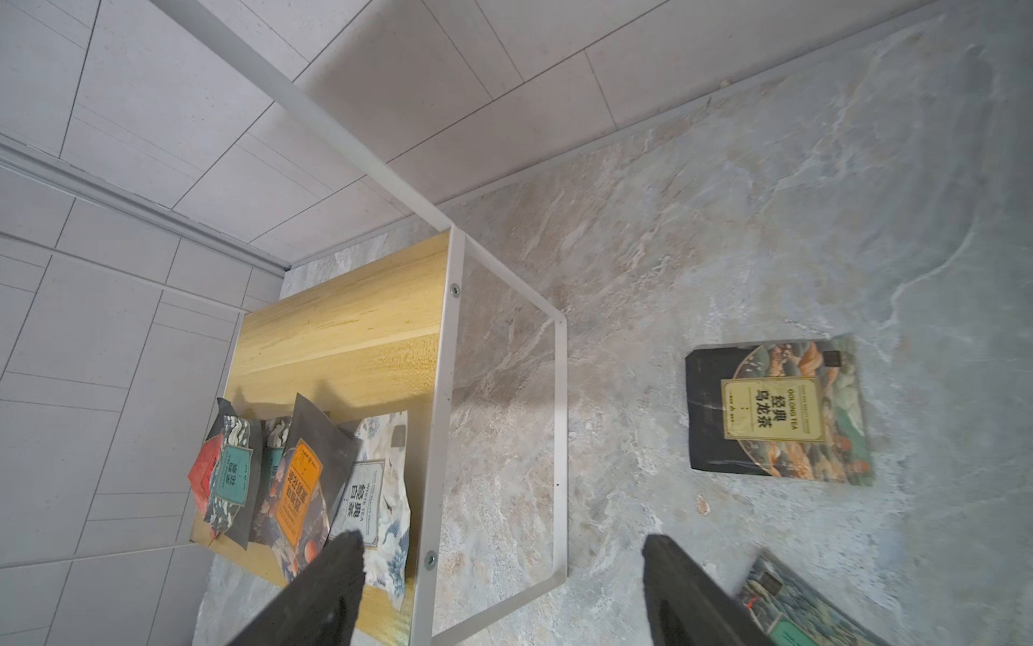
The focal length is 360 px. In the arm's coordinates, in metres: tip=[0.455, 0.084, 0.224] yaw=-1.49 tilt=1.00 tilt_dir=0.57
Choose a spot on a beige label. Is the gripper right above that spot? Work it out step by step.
Beige label: at (772, 407)
Going straight down, the gripper lands at: (676, 517)
Error right in the picture: about 0.068 m
Error up in the picture: about 0.065 m
Picture right, in the arm's axes = (cos(yaw), sin(yaw)) = (cos(-1.49), sin(-1.49)) = (0.081, -0.997)
Picture up, in the arm's axes = (-sin(yaw), cos(yaw)) = (0.997, 0.081)
Move = error right * picture right + error up * picture up = 0.068 * (0.081, -0.997) + 0.065 * (0.997, 0.081) = (0.070, -0.063) m
New position = tip + move = (0.455, 0.084) + (0.070, -0.063) = (0.525, 0.021) m
Length of the move = sqrt(0.070^2 + (-0.063)^2) = 0.094 m
Lined up (within 0.02 m)? 0.094 >= 0.02, so no
